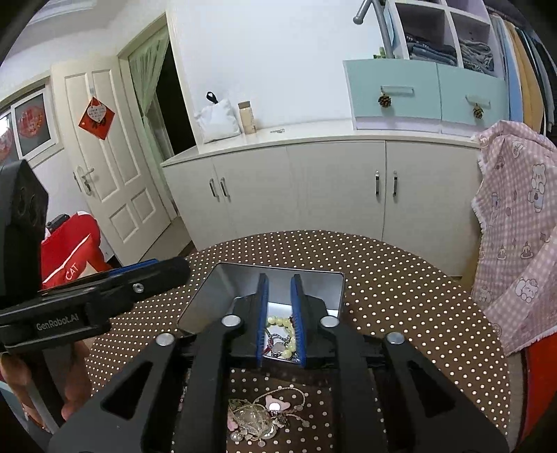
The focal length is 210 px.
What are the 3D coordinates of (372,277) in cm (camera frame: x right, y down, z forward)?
(12.2, 6.3, 25.3)

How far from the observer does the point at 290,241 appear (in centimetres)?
35.3

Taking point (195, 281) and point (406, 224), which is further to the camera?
point (406, 224)

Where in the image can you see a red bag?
[73,254]

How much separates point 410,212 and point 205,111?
124.4 centimetres

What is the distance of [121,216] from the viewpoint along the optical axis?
4.960 ft

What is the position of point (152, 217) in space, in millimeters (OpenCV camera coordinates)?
(-1236, -101, 1882)

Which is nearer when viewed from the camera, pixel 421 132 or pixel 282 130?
pixel 421 132

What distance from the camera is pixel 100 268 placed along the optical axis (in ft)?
2.297

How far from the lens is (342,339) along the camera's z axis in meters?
0.069

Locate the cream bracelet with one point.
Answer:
(279, 321)

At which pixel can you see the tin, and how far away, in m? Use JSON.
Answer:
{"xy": [226, 282], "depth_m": 0.248}

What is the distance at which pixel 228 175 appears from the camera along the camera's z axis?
95.5 centimetres

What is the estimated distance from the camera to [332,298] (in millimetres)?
211

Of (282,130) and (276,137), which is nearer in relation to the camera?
(276,137)

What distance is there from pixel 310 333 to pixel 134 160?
7.151 ft

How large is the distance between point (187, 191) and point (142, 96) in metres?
1.409

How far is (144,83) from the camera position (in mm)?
1404

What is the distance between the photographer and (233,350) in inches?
2.65

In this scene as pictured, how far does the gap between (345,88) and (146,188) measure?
6.211 feet
